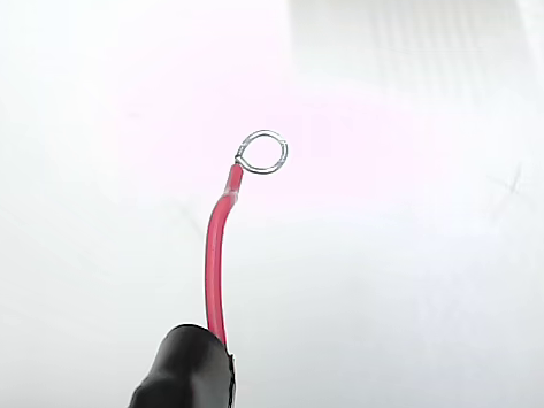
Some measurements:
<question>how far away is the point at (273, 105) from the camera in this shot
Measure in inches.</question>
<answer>10.9 in.</answer>
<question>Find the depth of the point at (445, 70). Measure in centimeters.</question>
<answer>Close to 27.7 cm.</answer>
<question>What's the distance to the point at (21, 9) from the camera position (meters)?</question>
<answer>0.305 m.</answer>
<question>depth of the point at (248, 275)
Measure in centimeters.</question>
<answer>Somewhere near 25.1 cm.</answer>
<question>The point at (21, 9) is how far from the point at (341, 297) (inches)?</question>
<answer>~7.0 in</answer>
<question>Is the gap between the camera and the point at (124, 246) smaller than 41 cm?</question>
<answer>Yes.</answer>
